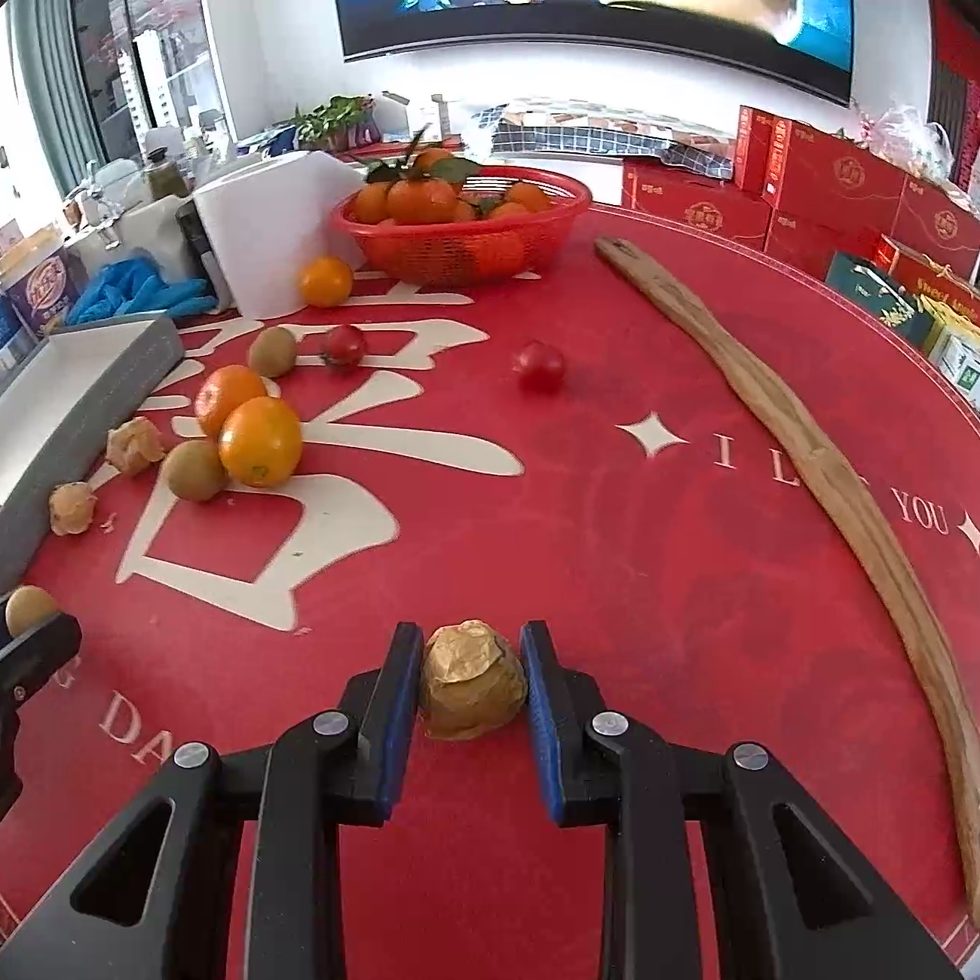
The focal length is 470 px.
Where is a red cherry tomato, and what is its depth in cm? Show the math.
Location: (540, 365)
Edges: (514, 362), (565, 370)
Size in pixels = sqrt((565 - 514)^2 + (370 - 362)^2) = 52 px
Physical size ≈ 2.2 cm
Distance from the camera = focal length * physical size / size in pixels = 470 * 2.2 / 52 = 19.9 cm
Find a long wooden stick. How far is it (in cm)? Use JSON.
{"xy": [863, 532], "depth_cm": 13.1}
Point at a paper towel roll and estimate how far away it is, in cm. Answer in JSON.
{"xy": [264, 215], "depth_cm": 21.2}
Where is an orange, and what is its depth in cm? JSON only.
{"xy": [260, 437], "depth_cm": 15.4}
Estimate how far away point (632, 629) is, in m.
0.131
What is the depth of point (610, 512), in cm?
15.6
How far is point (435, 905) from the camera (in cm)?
8.9
